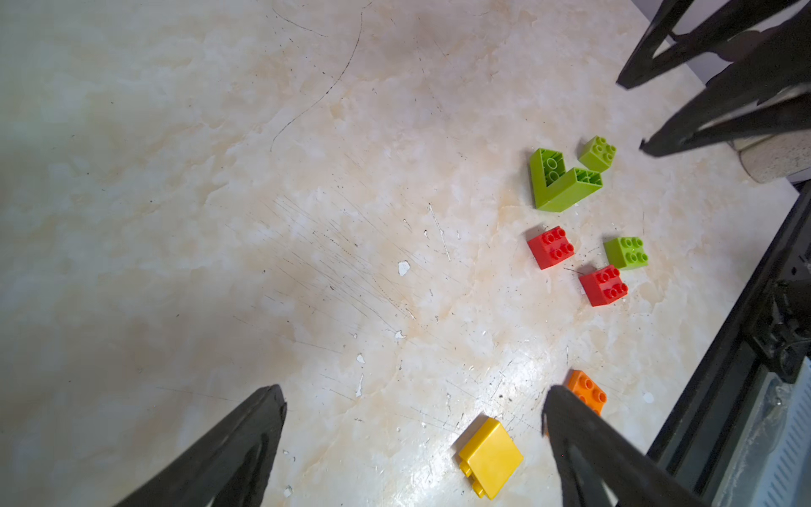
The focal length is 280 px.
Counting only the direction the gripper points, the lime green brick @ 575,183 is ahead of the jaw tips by 0.205 m.
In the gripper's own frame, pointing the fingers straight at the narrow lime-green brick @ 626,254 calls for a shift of 0.236 m right and 0.061 m down.
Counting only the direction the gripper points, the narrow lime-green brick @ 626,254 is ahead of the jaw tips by 0.205 m.
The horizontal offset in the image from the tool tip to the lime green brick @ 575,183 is 0.161 m right.
